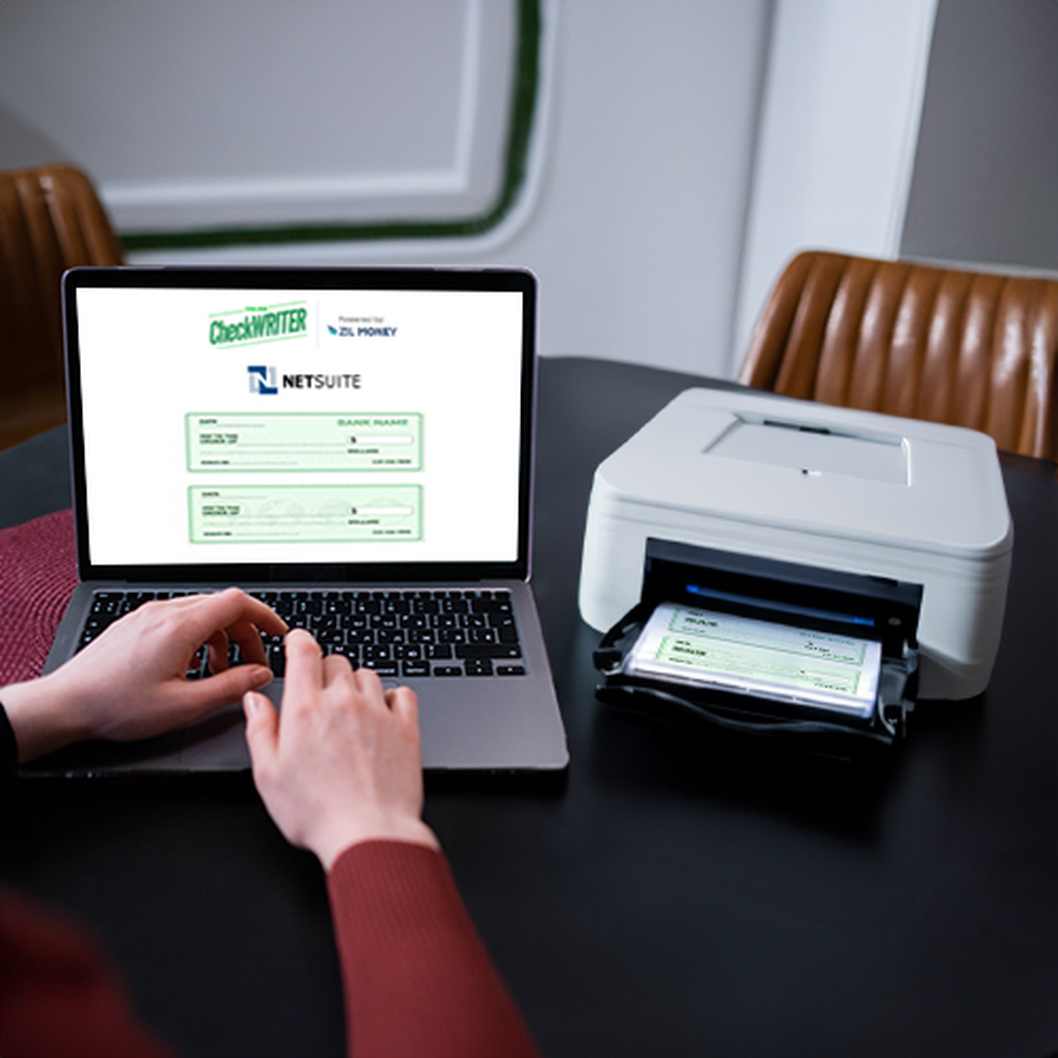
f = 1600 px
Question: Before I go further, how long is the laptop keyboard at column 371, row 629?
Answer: Roughly 0.257 m.

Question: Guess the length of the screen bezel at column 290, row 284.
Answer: Probably 0.288 m.

